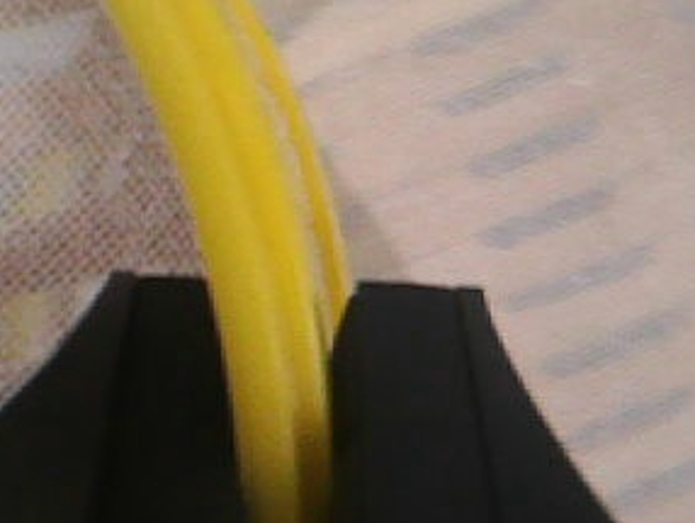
From this vantage point, how far off is the surface at 642,3?
(A) 1055 millimetres
(B) 235 millimetres
(C) 498 millimetres
B
Where along the depth axis is the surface at 691,244, counting from the camera?
(A) 237 millimetres
(B) 417 millimetres
A
Is the camera more than 300 millimetres away from the surface at 20,15?
(A) No
(B) Yes
A
